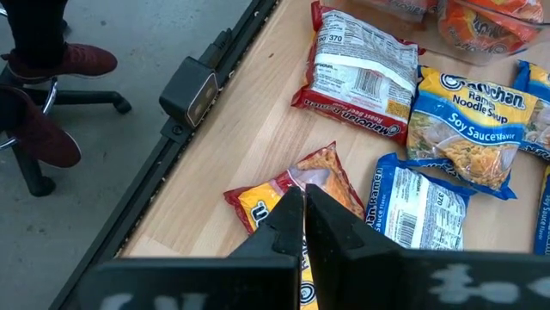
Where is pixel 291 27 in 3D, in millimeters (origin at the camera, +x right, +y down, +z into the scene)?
(19, -141, 305)

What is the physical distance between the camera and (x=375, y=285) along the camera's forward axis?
0.157ft

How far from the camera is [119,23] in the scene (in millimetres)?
1073

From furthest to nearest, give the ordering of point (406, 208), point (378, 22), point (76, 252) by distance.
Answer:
point (76, 252), point (378, 22), point (406, 208)

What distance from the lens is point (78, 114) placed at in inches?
39.56

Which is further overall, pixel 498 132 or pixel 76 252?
pixel 76 252

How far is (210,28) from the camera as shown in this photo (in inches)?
44.19

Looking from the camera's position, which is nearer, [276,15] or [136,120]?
[276,15]

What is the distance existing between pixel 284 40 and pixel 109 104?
3.133 feet

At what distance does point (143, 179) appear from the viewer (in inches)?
9.93

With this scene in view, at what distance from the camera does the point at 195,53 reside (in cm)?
109.9

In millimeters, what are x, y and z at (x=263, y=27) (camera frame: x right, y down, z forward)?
(-12, -137, 300)

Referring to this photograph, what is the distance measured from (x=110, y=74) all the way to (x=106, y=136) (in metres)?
0.237

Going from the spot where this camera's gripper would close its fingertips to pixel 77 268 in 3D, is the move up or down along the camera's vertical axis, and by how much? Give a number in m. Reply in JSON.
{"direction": "down", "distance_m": 0.076}

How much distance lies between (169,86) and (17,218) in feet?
3.587

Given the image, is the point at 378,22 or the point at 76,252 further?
the point at 76,252

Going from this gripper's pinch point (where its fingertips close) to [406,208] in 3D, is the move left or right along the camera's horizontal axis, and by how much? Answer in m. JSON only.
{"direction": "right", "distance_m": 0.112}

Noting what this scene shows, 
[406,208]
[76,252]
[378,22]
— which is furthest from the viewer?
[76,252]

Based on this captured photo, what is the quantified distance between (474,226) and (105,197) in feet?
3.472

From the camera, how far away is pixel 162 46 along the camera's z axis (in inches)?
42.72

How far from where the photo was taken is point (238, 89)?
0.285m

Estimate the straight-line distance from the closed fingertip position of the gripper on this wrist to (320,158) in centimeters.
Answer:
16.0

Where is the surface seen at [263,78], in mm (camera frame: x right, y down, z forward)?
(-12, -80, 291)

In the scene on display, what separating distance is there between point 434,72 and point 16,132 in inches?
34.30

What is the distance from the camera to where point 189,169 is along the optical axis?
26.5 cm

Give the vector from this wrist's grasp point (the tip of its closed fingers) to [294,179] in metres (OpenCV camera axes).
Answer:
(0.007, 0.002, 0.142)

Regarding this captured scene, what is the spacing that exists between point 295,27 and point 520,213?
0.334 meters
